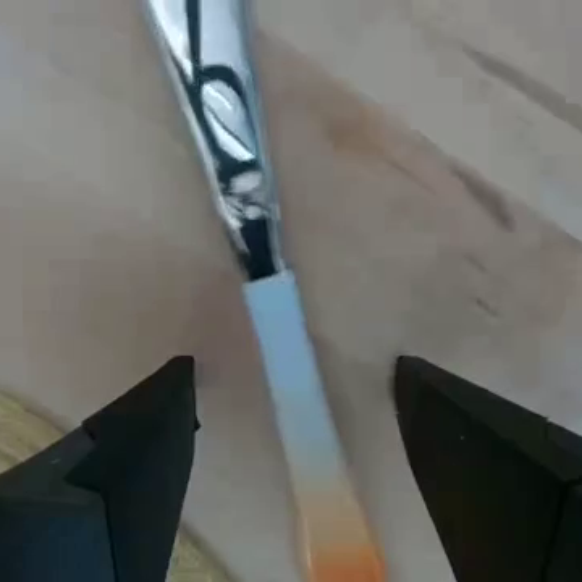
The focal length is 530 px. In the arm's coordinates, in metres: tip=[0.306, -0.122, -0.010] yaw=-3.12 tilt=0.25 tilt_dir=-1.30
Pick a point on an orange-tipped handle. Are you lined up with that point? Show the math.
Orange-tipped handle: at (280, 372)
Spot straight below the gripper: (304, 383)
Error right in the image ≈ -0.005 m
Error up in the image ≈ 0.002 m
Image right, in the arm's axes = (cos(yaw), sin(yaw)) = (cos(-3.12), sin(-3.12)) = (-1.000, -0.022)
Image up, in the arm's axes = (-sin(yaw), cos(yaw)) = (0.022, -1.000)
Move = error right × image right + error up × image up = -0.005 × (-1.000, -0.022) + 0.002 × (0.022, -1.000) = (0.005, -0.002) m
New position = tip + move = (0.306, -0.122) + (0.005, -0.002) = (0.311, -0.124) m
Length of the move = √(0.005² + (-0.002)²) = 0.005 m
Lined up (within 0.02 m)? 0.005 < 0.02, so yes
